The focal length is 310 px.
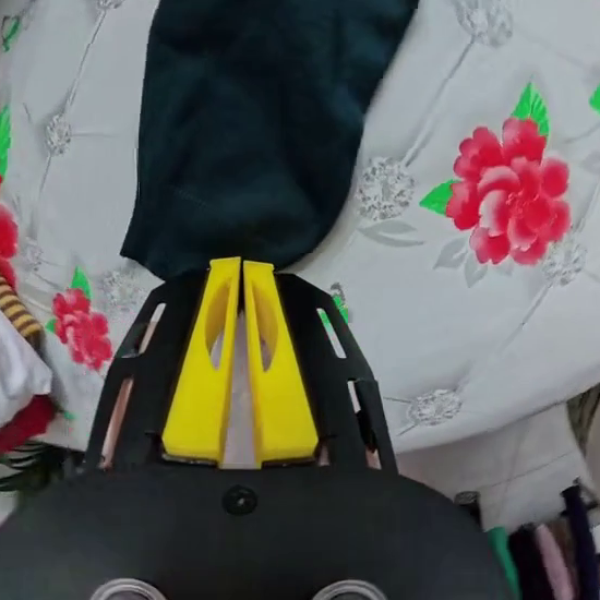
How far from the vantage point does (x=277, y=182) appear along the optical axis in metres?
0.18

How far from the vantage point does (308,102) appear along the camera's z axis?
0.544 ft

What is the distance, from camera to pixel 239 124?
0.573ft

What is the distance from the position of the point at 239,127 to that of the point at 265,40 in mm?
63

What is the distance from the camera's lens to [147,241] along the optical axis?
0.21 m

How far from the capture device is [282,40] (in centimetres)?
15.2

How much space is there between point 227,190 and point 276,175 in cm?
3.4

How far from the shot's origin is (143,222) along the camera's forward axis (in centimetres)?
20.2

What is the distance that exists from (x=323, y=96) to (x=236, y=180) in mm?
78

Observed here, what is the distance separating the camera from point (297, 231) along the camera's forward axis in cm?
19.2

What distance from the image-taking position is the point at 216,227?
0.19 meters

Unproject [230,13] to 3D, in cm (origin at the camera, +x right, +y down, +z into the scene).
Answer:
(-3.8, -19.1, 14.4)

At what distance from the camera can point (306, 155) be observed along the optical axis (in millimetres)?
178

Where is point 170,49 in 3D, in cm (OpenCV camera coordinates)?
(-8.5, -17.5, 15.5)

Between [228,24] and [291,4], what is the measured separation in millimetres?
45

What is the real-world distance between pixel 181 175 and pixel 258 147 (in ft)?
0.19

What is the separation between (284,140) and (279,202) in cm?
4.1

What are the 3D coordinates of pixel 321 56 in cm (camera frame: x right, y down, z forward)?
(2.0, -15.0, 15.4)
